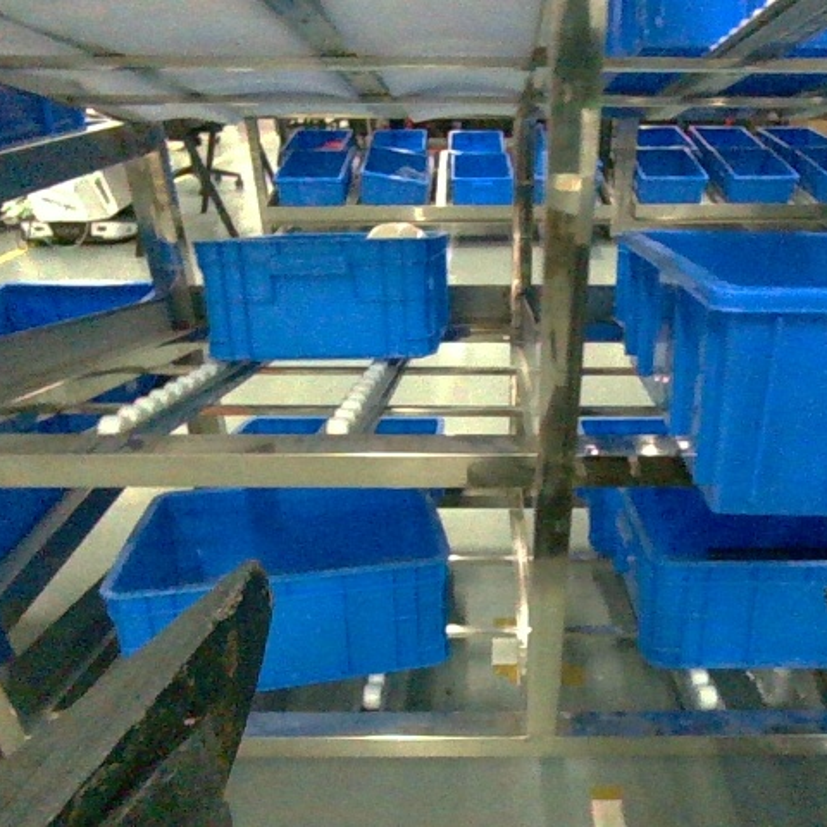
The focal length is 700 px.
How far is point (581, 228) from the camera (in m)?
0.55
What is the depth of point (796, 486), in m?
0.51
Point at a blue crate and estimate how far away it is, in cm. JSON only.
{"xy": [326, 621], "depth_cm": 88.5}
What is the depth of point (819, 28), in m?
0.62
